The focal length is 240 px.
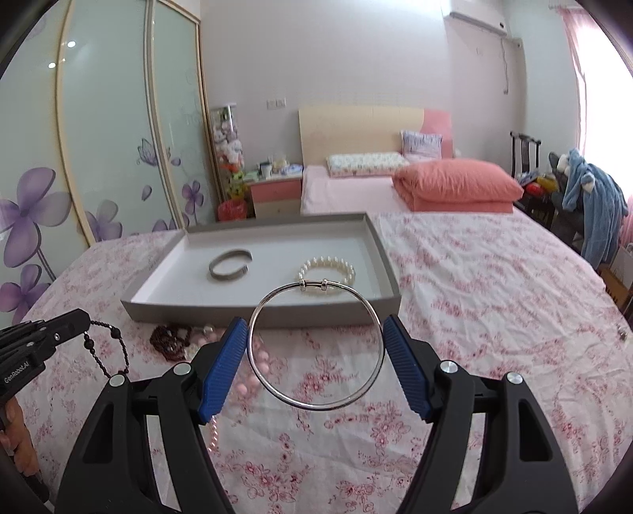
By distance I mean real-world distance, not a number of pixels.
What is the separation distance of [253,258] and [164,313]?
15.4 cm

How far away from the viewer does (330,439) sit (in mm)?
136

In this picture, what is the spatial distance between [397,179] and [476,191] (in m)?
0.543

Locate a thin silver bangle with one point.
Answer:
[317, 405]

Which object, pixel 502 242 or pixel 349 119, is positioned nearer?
pixel 502 242

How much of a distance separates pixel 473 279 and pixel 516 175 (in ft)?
7.903

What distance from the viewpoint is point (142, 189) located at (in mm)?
1142

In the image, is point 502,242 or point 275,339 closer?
point 275,339

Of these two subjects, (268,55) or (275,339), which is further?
(268,55)

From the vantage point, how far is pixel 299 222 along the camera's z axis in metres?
0.392

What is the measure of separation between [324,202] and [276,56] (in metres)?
1.566

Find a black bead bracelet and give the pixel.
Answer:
(107, 352)

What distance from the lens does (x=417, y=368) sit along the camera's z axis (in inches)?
2.87

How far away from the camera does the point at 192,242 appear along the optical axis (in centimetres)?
40.0

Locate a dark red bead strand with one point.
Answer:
[170, 342]

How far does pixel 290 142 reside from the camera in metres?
2.077

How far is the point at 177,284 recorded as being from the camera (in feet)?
1.007

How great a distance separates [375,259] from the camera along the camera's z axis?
0.307m

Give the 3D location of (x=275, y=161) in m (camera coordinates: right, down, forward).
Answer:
(-0.374, -0.870, 2.102)

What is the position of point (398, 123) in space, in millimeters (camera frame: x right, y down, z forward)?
(748, -1223, 1905)
